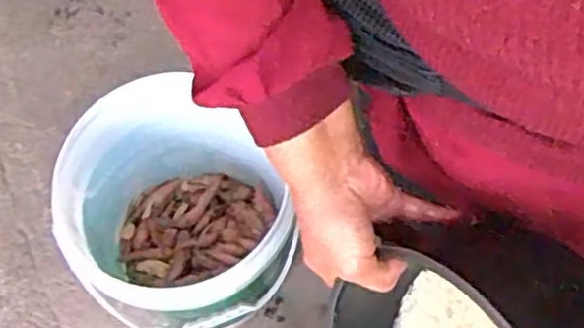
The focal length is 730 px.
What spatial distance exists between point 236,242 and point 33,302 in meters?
0.343

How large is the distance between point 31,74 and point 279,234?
0.703 metres

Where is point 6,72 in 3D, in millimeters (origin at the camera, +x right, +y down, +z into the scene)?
(-532, -171, 1358)

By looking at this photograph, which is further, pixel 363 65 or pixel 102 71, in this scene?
pixel 102 71

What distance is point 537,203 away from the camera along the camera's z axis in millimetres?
493

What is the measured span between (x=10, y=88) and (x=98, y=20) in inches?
8.28

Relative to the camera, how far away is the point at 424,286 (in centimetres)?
57.5

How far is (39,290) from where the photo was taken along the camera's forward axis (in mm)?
1193

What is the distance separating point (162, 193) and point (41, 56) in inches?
15.86

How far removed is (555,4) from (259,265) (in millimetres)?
690

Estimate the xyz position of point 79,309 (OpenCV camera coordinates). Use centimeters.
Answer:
(-34.4, 23.5, 119.0)

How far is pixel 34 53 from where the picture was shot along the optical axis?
4.517 ft

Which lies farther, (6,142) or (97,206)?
(6,142)

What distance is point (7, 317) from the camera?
1176mm

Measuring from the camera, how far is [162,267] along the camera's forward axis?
1.141m

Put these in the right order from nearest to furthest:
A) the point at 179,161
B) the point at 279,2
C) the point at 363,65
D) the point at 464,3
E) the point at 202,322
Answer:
the point at 464,3, the point at 279,2, the point at 363,65, the point at 202,322, the point at 179,161

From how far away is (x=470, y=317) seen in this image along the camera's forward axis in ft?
1.842

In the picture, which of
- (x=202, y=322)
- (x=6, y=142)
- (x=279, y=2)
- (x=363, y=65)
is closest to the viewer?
(x=279, y=2)

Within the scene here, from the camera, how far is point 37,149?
4.283ft

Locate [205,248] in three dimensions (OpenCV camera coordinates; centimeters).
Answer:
(-13.6, 13.3, 115.6)

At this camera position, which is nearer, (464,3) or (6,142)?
(464,3)

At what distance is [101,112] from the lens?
0.967 m

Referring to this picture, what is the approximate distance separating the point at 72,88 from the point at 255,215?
450mm
